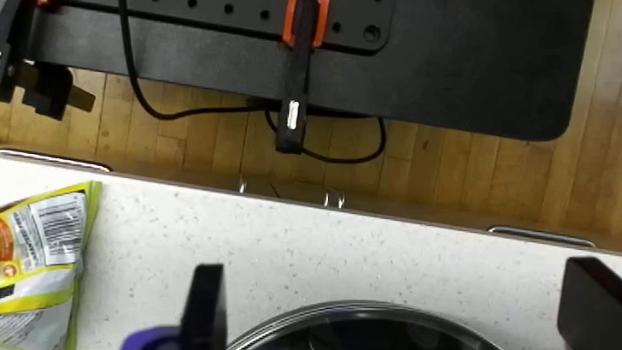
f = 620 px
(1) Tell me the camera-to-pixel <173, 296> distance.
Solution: around 42.0 centimetres
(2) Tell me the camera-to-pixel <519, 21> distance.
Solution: around 47.2 centimetres
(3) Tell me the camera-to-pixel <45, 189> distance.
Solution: around 40.6 centimetres
